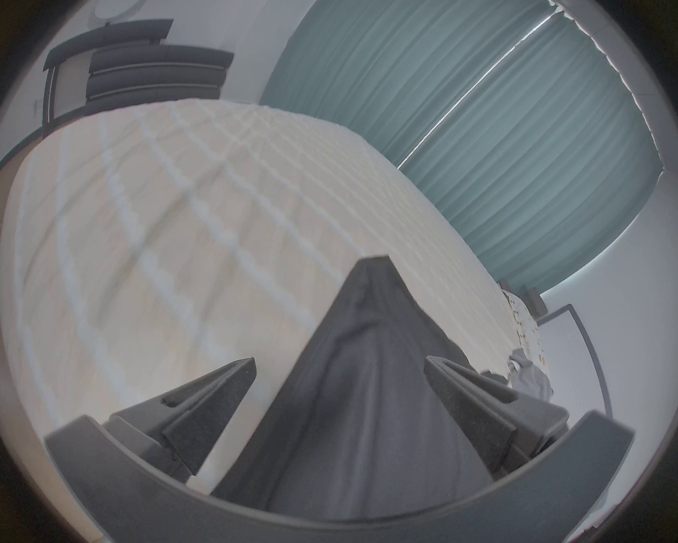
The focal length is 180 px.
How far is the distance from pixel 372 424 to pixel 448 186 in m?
1.54

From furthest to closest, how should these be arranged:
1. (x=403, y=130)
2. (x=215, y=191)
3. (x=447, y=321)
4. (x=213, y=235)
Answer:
(x=403, y=130) > (x=447, y=321) > (x=215, y=191) > (x=213, y=235)

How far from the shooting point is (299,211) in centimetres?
25.6

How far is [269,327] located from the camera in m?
0.15

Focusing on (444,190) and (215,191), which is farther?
(444,190)

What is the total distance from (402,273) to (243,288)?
0.861ft

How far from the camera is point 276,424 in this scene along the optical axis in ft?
0.35

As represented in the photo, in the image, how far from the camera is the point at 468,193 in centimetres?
114.1

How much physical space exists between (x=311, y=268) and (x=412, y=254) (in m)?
0.27

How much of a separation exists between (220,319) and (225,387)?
3.24 inches

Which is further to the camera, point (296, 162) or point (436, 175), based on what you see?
point (436, 175)

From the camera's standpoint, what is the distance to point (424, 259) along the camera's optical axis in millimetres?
416

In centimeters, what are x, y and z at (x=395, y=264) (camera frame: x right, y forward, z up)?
(10.4, 32.5, 1.3)

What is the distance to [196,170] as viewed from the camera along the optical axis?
0.19 meters

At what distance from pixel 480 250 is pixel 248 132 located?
67.51 inches

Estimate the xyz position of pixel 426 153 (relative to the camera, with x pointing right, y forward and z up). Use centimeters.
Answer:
(66.1, 114.1, 87.5)

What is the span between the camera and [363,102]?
112.9cm

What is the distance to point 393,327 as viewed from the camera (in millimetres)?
223

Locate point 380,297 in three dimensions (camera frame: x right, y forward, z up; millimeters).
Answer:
(58, 244, -35)

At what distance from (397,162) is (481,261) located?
110.4cm

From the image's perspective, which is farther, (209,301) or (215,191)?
(215,191)

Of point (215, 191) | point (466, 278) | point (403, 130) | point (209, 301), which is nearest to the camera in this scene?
point (209, 301)

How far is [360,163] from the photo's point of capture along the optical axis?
58.4cm
